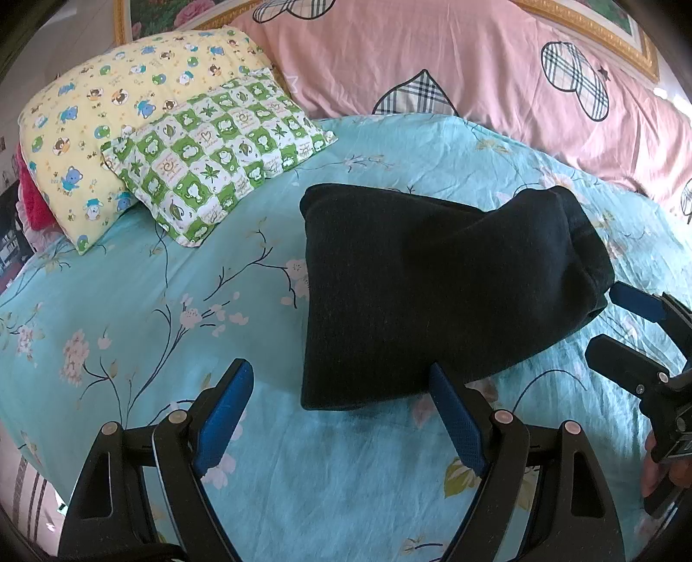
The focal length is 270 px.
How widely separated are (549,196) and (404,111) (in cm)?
42.4

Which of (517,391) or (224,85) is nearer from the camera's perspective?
(517,391)

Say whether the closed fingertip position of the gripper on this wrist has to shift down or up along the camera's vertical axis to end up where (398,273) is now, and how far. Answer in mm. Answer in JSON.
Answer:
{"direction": "up", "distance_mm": 44}

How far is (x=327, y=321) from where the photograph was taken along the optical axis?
0.477 feet

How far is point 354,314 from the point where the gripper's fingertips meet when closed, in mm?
26

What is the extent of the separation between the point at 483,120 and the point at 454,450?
0.56m

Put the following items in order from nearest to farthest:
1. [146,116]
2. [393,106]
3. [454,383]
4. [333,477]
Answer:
[454,383]
[333,477]
[146,116]
[393,106]

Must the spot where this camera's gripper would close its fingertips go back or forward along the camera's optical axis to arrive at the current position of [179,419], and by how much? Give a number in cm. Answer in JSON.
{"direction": "back", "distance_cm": 6.2}

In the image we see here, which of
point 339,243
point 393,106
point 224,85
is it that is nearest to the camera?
point 339,243

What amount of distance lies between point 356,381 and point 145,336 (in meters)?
0.21

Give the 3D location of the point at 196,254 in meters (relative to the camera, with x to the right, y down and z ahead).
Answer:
(-0.173, -0.041, 0.282)

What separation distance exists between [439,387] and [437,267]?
80 mm

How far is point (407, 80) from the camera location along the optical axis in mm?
397

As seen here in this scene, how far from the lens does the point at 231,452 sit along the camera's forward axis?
13.7 cm

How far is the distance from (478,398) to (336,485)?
9.9 centimetres

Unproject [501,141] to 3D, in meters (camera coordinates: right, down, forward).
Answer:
(0.324, -0.298, 0.404)

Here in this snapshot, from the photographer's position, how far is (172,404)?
0.519ft

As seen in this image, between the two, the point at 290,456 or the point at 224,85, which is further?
the point at 224,85

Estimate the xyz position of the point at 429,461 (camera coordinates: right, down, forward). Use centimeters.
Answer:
(5.2, 10.2, 12.7)

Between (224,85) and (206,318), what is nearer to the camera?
(206,318)

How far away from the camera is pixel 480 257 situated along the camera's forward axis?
0.15 meters

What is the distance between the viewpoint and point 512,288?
13.7 cm

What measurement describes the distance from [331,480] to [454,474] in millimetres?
73

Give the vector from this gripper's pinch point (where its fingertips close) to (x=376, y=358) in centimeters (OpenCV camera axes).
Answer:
(1.8, 0.1, 0.1)

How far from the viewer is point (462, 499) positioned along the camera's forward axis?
10.6 cm

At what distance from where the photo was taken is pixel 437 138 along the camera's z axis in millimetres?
409

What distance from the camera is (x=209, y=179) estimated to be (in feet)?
1.03
